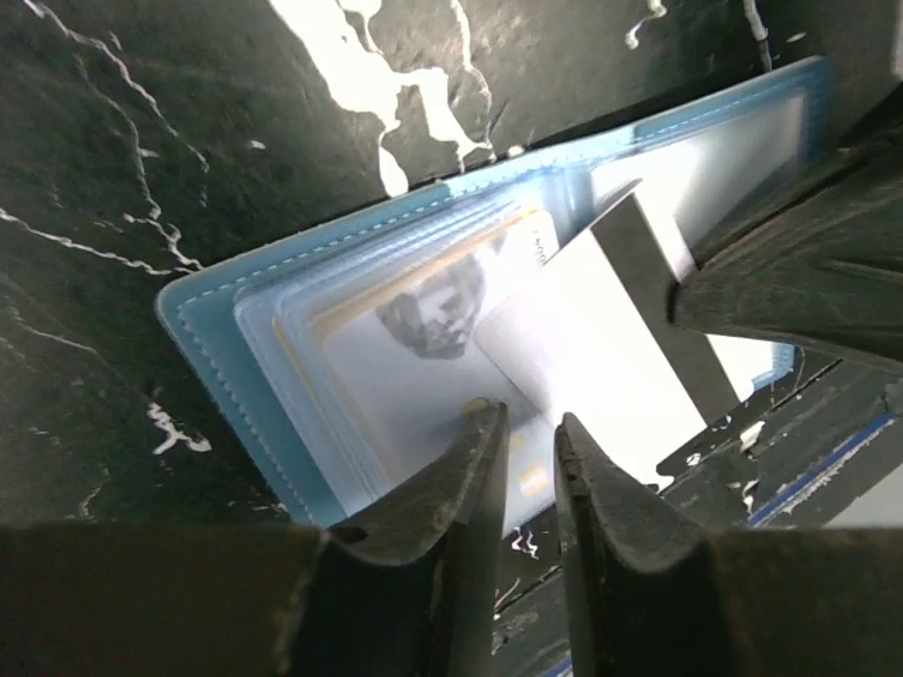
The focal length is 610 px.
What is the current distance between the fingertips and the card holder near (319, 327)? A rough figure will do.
5 centimeters
